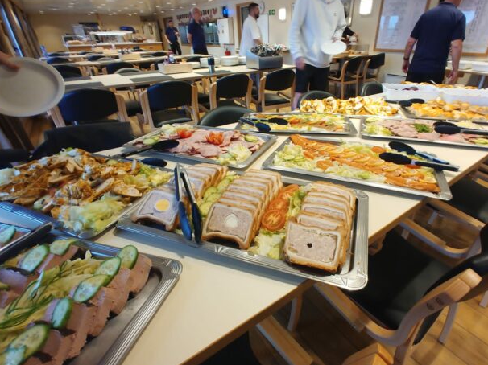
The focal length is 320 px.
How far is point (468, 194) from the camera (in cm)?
123.5
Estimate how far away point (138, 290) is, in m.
0.601
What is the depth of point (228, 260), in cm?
67.3
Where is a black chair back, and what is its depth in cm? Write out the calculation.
Position in the image: (84, 137)
Endpoints: (34, 150), (131, 131)
Size in the image = sqrt((131 - 34)^2 + (150 - 131)^2) = 99 px
Physical size: about 38.8 cm
Distance from the camera = focal length * physical size / size in the image = 320 * 38.8 / 99 = 125.4 cm
